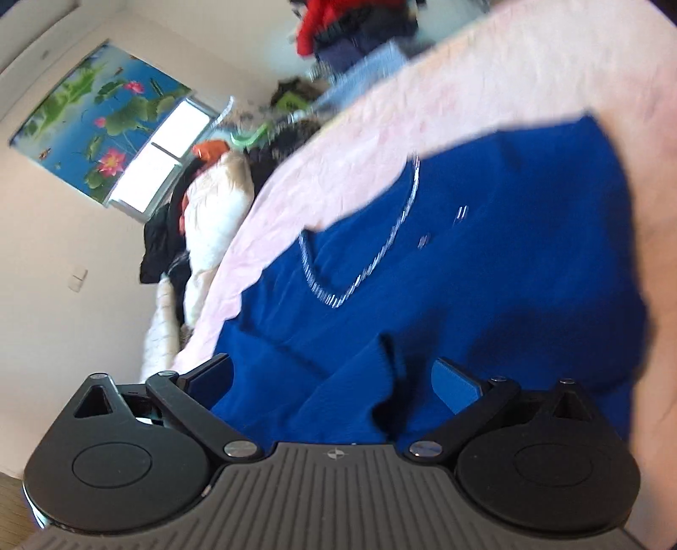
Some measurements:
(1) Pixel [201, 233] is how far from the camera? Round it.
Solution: 81 centimetres.
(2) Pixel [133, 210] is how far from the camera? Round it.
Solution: 188 centimetres.
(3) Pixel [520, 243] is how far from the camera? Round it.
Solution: 15 centimetres.
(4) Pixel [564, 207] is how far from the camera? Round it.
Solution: 13 centimetres.
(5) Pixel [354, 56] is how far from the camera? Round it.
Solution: 124 centimetres.
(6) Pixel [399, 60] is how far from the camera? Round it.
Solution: 60 centimetres.
